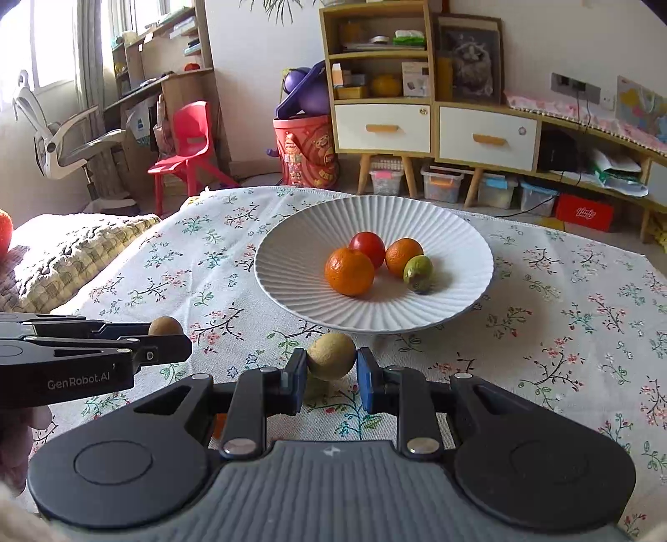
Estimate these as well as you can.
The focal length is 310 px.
Can you tell whether the green fruit seen at x=418, y=273 is broader than 1 cm? Answer yes or no.

Yes

Now determine: the red chair seen at x=188, y=142 or the pale yellow-green fruit seen at x=332, y=355, which is farther from the camera?

The red chair

How far does the camera sit from the green fruit seen at x=418, y=273?

Approximately 23.3 cm

Distance of the red fruit seen at x=368, y=247 from the lens?

Approximately 27.2 cm

Along the viewing direction, how far away is the drawer cabinet seen at x=434, y=129?

Approximately 93.1 cm

